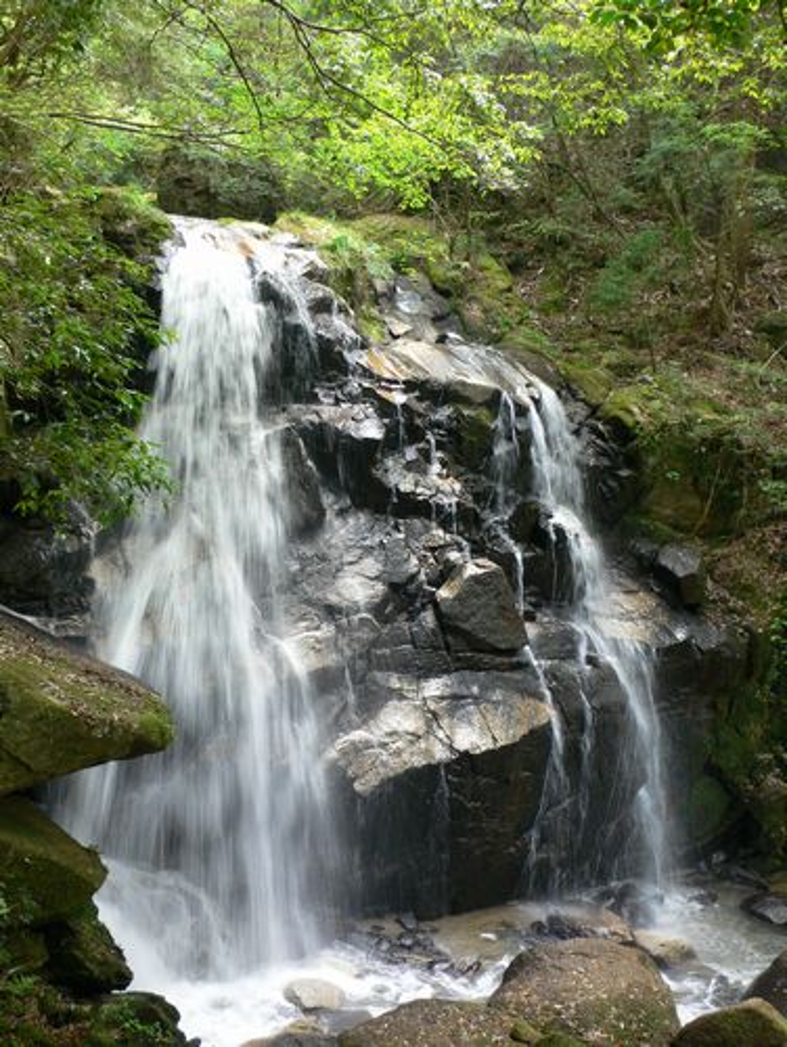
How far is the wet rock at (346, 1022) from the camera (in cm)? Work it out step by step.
Edges: (327, 1028), (368, 1010)
Actual size: about 31.3 cm
Apparent size = sqrt((368 - 327)^2 + (1028 - 1010)^2) = 45 px
Focal length: about 890 px
Distance = focal length * actual size / apparent size = 890 * 31.3 / 45 = 619.0 cm
